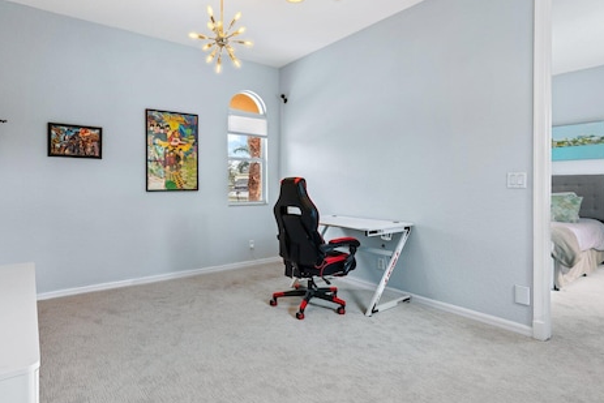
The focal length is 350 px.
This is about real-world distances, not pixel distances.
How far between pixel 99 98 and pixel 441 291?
397cm

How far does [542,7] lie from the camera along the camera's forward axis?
275 cm

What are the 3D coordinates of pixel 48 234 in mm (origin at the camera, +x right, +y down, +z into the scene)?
(-2554, 329, 3307)

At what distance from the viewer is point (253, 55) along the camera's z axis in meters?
4.68

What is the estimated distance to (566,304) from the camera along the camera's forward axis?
12.0ft

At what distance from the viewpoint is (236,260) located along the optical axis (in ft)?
15.8

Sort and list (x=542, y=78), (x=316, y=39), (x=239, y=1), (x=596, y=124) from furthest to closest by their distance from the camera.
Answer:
(x=596, y=124)
(x=316, y=39)
(x=239, y=1)
(x=542, y=78)

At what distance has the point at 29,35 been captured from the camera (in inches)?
124

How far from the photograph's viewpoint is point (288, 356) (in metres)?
2.39

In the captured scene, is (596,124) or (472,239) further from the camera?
(596,124)

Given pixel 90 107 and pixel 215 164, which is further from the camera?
pixel 215 164

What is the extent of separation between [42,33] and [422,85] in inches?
149

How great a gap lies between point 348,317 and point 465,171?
1625mm

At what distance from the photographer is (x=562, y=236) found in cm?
423

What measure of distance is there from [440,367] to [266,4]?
3.36 meters

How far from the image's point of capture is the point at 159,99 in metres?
4.03

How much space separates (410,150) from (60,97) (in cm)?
359

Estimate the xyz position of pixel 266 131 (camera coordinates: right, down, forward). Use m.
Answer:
(-0.54, -1.05, 5.18)

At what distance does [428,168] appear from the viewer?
3519 millimetres

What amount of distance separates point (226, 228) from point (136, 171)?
1.40 metres

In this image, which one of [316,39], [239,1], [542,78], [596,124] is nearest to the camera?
[542,78]

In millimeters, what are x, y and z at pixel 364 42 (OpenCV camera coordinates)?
(680, -1792, 4037)
